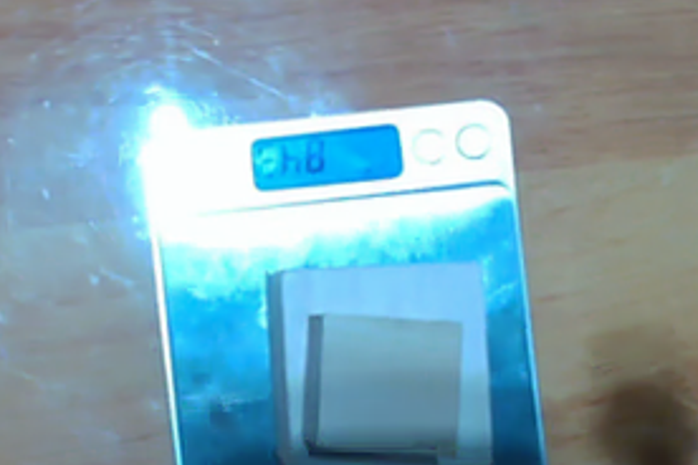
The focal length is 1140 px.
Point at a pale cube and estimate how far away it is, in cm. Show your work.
Pixel: (383, 365)
Opposite edges: (308, 382), (459, 391)
Apparent size = √((459 - 308)² + (391 - 382)²) = 151 px
Physical size ≈ 3.3 cm
Distance = focal length × physical size / apparent size = 1140 × 3.3 / 151 = 24.9 cm
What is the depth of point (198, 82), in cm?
33.8
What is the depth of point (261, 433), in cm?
32.5
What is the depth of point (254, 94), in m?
0.338
